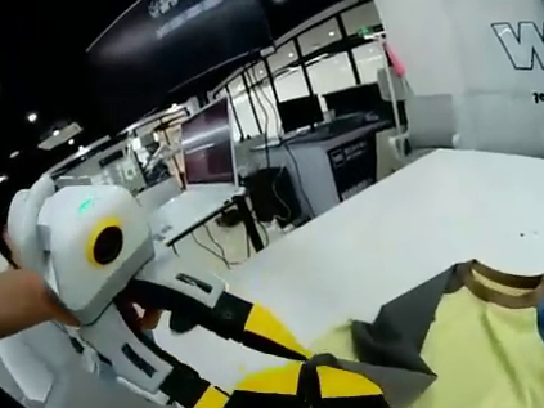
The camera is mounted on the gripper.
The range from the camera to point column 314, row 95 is 302.2 cm.
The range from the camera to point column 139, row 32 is 58.6 cm.
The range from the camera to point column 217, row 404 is 11.8 cm.
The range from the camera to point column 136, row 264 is 15.9 cm.
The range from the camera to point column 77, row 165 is 498.9 cm.
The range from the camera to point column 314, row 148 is 226.3 cm.
